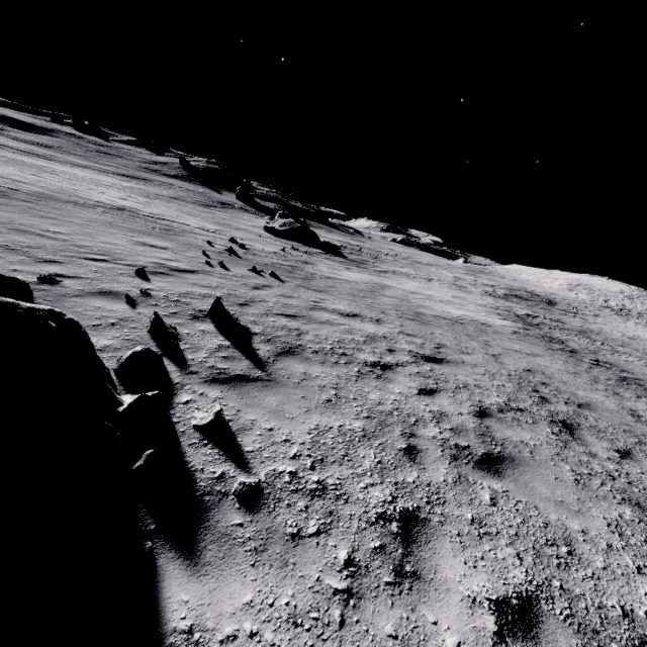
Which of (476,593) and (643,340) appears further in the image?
(643,340)

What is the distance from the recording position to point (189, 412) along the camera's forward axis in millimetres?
4066

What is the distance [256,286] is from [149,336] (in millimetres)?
5525

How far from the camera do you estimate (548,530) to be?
12.8 feet

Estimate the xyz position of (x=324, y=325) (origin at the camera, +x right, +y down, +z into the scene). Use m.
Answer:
(0.01, 0.04, 9.05)

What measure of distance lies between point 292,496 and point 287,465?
1.42 feet

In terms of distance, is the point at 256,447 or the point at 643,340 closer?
the point at 256,447

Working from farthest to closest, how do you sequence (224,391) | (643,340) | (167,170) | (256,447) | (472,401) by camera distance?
(167,170) → (643,340) → (472,401) → (224,391) → (256,447)

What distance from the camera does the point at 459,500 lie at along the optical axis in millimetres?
3939

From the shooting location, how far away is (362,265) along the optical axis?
28.8 m

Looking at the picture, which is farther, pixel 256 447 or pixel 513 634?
pixel 256 447

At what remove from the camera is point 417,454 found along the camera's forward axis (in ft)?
15.1

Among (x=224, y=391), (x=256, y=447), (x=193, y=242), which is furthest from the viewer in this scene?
(x=193, y=242)

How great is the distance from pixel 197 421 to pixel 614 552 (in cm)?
521

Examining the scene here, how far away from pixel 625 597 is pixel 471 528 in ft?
5.03

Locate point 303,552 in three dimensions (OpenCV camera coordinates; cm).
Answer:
(-17, 196, 278)

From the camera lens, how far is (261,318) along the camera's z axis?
8.09 m

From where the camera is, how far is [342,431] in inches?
182

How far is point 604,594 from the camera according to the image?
10.6 feet

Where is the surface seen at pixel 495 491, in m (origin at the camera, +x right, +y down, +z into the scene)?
(2.29, 2.24, 4.30)

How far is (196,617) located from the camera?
2.15 metres

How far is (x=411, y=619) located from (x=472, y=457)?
114 inches

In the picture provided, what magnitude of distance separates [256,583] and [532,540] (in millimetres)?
3154
